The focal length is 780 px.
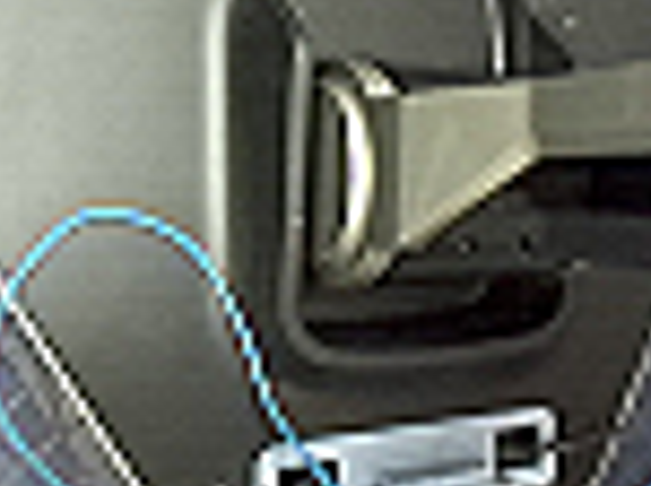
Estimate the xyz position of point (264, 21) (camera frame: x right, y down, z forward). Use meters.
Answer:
(-0.034, -0.122, 0.426)

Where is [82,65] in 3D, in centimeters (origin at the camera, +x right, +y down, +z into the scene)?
(-12.7, -9.3, 40.1)

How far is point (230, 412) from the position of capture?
0.439m

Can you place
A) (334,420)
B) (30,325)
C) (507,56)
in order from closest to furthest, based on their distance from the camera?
1. (30,325)
2. (334,420)
3. (507,56)

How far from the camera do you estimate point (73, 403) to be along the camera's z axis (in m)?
0.395

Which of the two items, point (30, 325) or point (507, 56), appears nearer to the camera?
point (30, 325)

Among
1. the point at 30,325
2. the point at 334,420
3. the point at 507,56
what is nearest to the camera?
the point at 30,325

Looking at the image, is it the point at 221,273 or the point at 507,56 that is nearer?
the point at 221,273

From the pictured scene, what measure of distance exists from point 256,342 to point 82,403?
96 mm

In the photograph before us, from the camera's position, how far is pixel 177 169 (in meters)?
0.424

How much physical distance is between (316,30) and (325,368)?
8.70 inches

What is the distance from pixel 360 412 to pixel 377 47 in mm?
245

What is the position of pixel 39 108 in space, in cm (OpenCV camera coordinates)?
(-14.5, -6.8, 38.9)

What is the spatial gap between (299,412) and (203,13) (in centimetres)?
23.2

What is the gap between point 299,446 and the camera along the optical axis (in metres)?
0.455

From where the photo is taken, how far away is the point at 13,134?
382mm

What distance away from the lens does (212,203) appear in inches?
17.00

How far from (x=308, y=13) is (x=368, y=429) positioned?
268mm

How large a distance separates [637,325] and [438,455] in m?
0.192

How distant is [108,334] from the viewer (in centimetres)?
40.5

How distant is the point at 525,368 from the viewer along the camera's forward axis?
1.733 feet

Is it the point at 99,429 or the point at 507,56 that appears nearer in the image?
the point at 99,429

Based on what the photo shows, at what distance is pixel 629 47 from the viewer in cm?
60.5
